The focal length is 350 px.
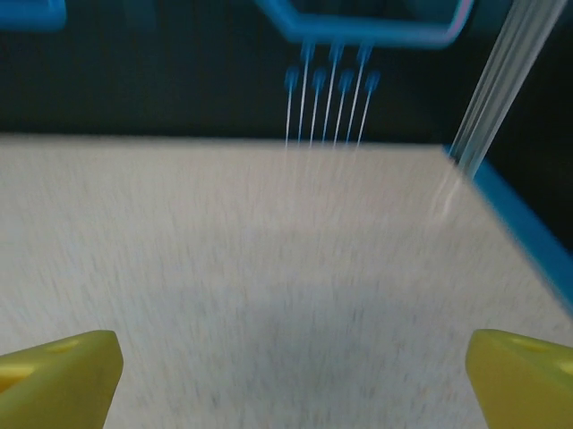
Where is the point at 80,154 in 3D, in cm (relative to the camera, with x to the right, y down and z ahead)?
(-26.5, -8.2, 44.4)

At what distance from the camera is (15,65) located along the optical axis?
422 mm

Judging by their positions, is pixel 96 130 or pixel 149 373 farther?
pixel 96 130

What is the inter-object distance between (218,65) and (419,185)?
0.298m

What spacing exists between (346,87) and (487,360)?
0.446m

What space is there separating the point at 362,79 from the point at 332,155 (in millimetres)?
108

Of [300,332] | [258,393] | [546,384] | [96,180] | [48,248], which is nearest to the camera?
[546,384]

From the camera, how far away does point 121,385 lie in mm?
241

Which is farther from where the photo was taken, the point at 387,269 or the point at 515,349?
the point at 387,269

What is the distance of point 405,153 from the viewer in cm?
50.5

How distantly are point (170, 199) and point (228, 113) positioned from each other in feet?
0.540

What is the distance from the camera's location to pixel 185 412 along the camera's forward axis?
231mm

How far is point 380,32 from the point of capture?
432mm

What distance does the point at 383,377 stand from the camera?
259 millimetres

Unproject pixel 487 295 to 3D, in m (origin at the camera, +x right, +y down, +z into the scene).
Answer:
(0.185, 0.072, 0.323)

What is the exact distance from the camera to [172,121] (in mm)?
486

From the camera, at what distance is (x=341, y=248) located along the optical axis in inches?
13.96
